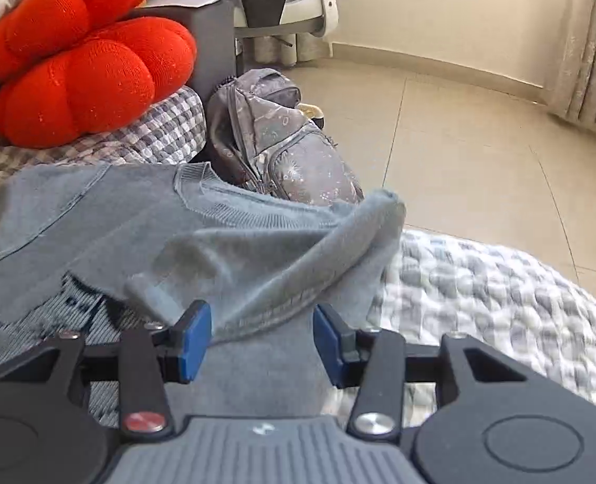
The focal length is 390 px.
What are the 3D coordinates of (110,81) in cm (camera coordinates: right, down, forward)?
(-24.0, -20.8, 43.2)

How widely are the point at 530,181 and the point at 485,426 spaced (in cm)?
140.7

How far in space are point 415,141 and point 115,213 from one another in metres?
1.210

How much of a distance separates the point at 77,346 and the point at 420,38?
2180 mm

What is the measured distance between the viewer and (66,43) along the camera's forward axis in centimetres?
44.6

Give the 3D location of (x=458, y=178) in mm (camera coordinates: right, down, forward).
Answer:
(523, -199, 1182)

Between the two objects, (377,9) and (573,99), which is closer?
(573,99)

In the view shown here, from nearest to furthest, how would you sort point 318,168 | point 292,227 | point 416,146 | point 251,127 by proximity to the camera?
point 292,227 < point 251,127 < point 318,168 < point 416,146

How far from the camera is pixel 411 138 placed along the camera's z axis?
4.427 feet

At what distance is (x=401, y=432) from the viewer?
0.189 feet

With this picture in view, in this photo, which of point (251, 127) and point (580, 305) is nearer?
point (580, 305)

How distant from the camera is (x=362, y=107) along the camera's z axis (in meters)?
1.526

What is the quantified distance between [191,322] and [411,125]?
1486mm

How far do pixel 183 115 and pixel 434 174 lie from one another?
838mm

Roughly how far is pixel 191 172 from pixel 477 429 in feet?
1.314

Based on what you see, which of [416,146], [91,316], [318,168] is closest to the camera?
[91,316]

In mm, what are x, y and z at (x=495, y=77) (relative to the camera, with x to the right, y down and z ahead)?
(1084, -850, 1767)

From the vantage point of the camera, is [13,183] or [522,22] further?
[522,22]

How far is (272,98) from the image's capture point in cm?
80.2

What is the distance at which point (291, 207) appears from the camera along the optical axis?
37.5 cm

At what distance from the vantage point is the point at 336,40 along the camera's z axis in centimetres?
196.7

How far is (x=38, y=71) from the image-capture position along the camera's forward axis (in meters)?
0.416

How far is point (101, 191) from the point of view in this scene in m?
0.369
